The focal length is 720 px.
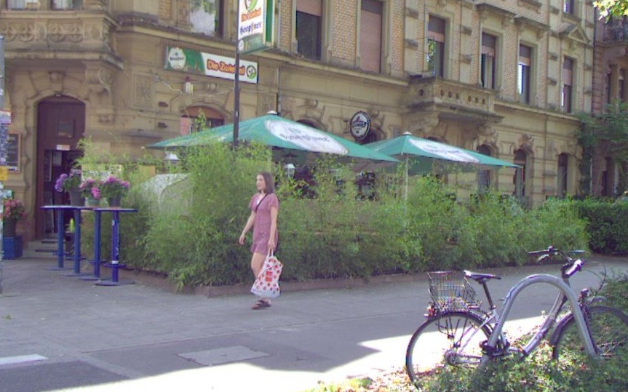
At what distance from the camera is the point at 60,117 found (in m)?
16.4

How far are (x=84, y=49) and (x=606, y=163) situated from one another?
2412 centimetres

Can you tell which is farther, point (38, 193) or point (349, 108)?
point (349, 108)

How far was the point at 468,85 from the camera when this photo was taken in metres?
22.7

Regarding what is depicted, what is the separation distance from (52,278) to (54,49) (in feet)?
16.6

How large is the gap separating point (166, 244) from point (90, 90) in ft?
20.8

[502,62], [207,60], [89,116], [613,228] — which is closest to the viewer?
[89,116]

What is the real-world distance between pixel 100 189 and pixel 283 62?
8.66 meters

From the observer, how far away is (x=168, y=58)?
54.0 feet

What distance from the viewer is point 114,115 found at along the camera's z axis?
15912 millimetres

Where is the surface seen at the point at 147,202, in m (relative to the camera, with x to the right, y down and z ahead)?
(-2.88, 0.11, 12.40)

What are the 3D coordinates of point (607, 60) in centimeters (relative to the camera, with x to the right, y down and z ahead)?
(1227, -547, 3084)

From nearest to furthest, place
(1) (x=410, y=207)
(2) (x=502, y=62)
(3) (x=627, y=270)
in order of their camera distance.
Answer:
(3) (x=627, y=270), (1) (x=410, y=207), (2) (x=502, y=62)

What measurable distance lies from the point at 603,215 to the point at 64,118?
1446cm

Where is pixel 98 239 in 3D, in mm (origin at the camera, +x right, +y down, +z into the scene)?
(-3850, 757, 12762)

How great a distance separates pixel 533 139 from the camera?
2759 cm

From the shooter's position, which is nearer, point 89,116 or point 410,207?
point 410,207

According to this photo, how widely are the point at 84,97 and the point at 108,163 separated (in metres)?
3.87

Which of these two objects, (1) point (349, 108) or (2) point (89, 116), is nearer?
(2) point (89, 116)

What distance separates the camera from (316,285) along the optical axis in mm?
11861

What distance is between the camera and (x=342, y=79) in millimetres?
20634

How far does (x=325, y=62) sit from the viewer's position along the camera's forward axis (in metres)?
19.8

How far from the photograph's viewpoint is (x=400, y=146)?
16182 millimetres
